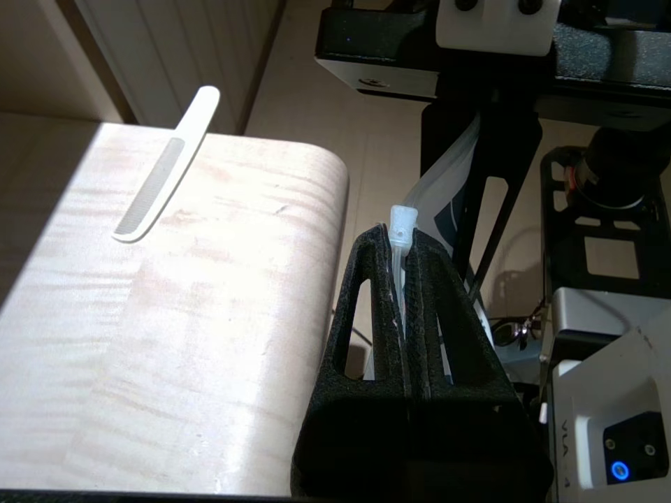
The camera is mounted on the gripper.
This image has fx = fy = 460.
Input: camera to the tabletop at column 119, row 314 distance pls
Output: Approx. 31.3 centimetres.
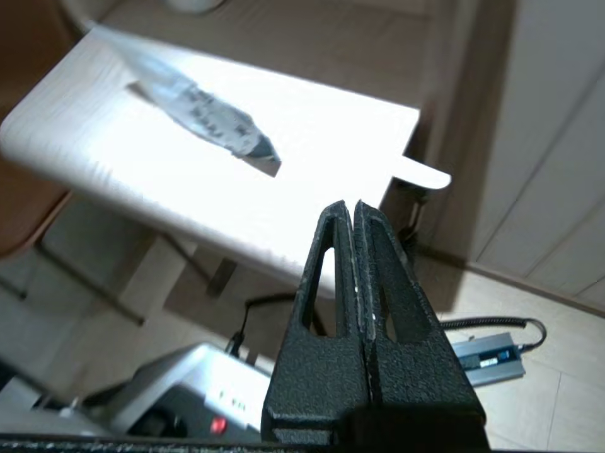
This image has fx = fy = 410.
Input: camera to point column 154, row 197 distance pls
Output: Approx. 44.3 centimetres.
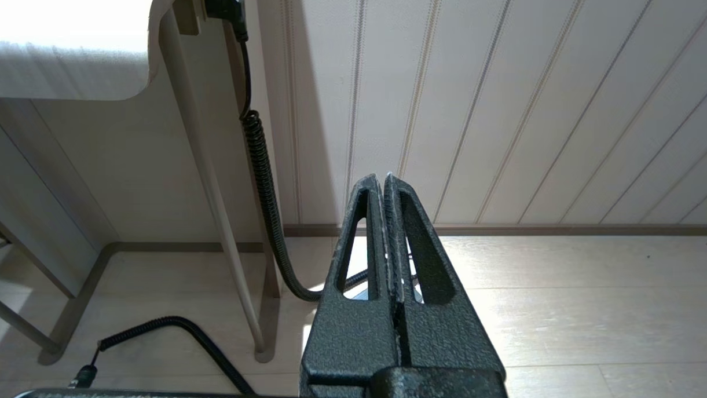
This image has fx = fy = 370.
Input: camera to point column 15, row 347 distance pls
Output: Approx. 84.0 centimetres.
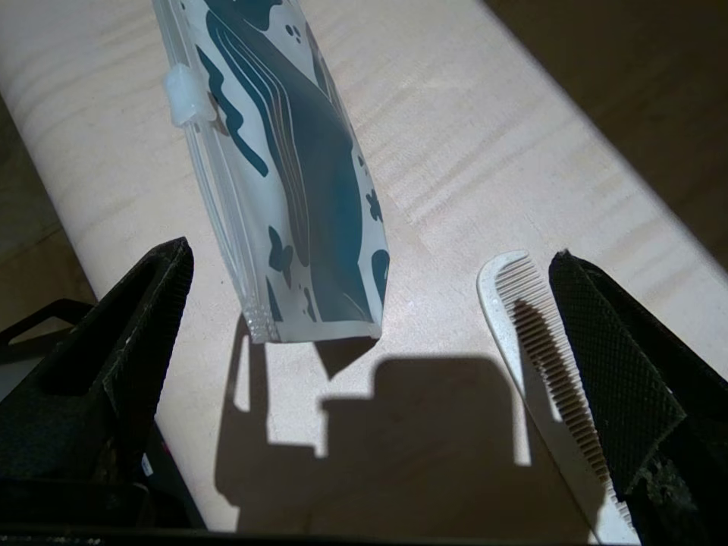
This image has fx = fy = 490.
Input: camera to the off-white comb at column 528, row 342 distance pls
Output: Approx. 17.8 centimetres.
